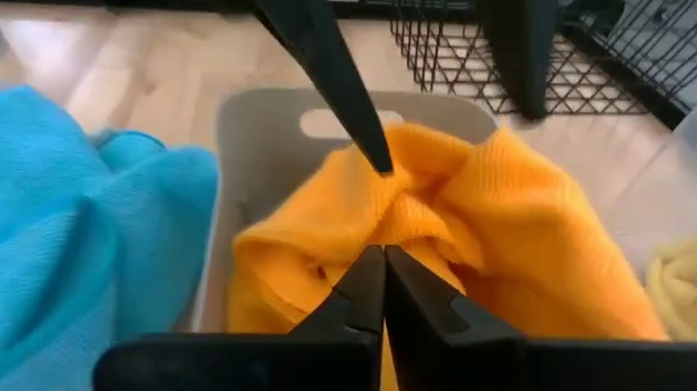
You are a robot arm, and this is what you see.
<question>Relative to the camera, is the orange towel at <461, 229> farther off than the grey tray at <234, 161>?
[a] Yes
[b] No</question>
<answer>b</answer>
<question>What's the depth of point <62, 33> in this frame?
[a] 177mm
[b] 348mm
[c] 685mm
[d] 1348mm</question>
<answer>b</answer>
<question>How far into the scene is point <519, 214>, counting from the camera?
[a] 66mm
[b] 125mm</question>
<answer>b</answer>
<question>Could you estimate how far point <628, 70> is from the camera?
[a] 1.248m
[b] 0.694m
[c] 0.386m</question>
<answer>c</answer>
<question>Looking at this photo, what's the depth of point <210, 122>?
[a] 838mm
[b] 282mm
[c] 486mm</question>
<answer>b</answer>
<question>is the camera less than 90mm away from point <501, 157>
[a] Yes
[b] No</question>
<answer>b</answer>
